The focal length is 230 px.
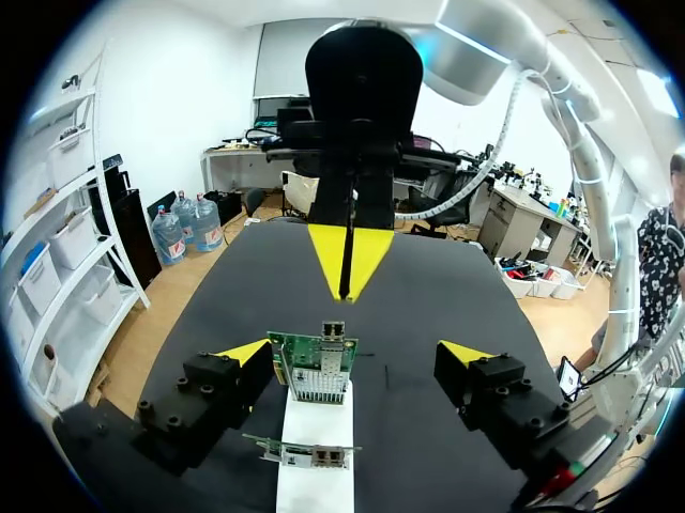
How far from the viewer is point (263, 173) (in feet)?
9.262

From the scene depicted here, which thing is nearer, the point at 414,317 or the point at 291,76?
the point at 414,317

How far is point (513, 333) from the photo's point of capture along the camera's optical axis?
0.343 metres

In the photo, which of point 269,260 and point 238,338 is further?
point 269,260

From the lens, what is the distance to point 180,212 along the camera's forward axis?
58.36 inches

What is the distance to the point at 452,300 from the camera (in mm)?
412

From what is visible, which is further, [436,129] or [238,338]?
[436,129]

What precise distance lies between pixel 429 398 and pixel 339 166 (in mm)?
290

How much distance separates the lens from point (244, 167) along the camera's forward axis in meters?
2.768

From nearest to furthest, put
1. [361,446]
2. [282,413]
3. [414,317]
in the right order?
[361,446]
[282,413]
[414,317]

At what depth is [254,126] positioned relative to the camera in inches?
101.63

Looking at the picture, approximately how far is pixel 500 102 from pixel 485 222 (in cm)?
185.2

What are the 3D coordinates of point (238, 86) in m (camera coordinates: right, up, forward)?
(-1.500, 2.291, 1.975)

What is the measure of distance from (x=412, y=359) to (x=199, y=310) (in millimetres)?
357

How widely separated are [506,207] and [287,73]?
3025mm

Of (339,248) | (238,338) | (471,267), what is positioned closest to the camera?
(339,248)

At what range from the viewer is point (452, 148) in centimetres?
244.3

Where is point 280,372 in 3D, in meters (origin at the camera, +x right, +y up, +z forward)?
(-0.063, -0.098, 0.174)

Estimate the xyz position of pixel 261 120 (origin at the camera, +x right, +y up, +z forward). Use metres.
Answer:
(-1.304, 2.016, 2.560)

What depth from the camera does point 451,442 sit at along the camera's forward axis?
191 millimetres

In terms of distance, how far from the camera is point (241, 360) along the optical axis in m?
0.077

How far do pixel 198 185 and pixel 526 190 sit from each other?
4027 mm

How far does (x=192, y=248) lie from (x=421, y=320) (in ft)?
6.752
